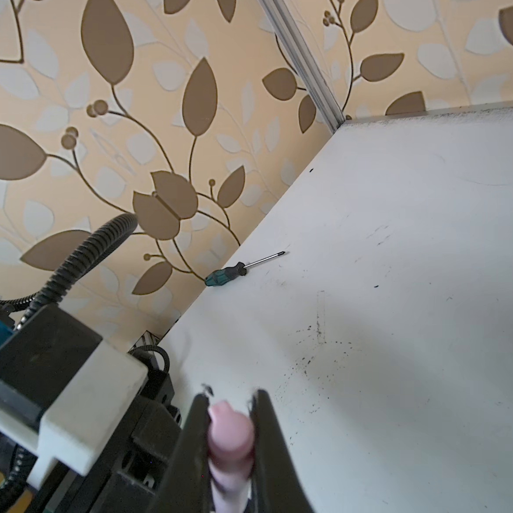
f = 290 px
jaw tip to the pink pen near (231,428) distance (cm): 2.4
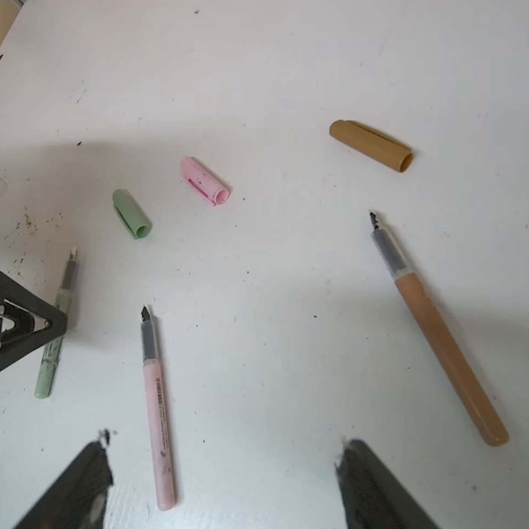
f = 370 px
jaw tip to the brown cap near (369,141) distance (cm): 20.7
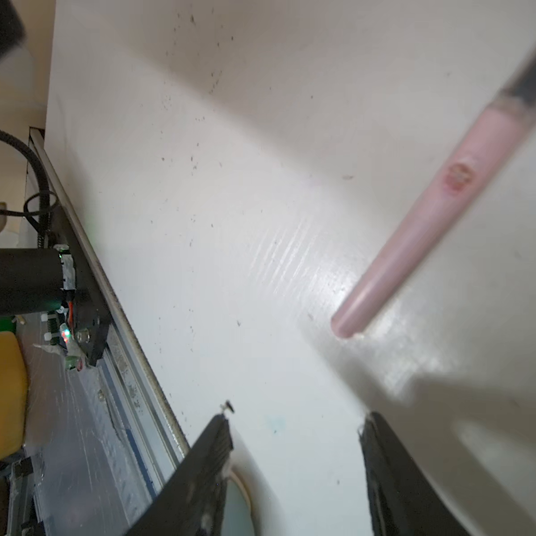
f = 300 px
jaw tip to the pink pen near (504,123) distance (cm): 10.4
